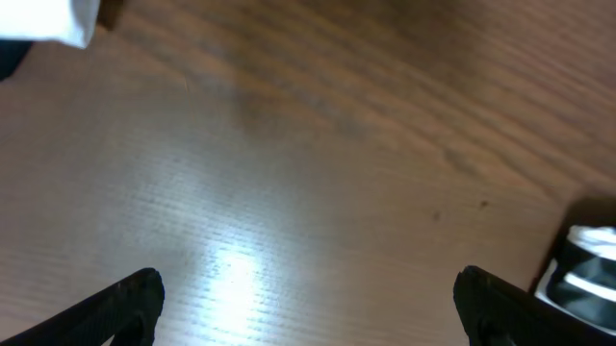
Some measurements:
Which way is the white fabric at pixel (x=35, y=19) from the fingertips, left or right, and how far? Left by 11.8 centimetres.
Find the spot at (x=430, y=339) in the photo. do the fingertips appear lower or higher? Higher.
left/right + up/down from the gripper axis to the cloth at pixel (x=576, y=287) Right by 20.2 centimetres and down by 10.9 centimetres.
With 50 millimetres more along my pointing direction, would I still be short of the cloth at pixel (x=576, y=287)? Yep.
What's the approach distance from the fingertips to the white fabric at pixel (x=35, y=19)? 7.8 centimetres.
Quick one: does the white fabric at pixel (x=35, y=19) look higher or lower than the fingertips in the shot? Higher.
